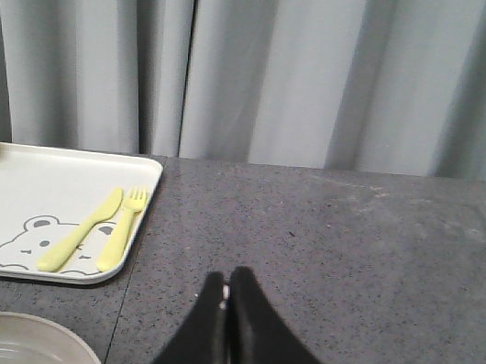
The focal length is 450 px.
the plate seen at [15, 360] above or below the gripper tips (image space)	Below.
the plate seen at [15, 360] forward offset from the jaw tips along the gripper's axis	0.17 metres.
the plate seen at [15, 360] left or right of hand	Left.
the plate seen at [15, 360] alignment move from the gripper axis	0.16 metres left, 0.17 metres down.
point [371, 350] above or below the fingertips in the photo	Below.
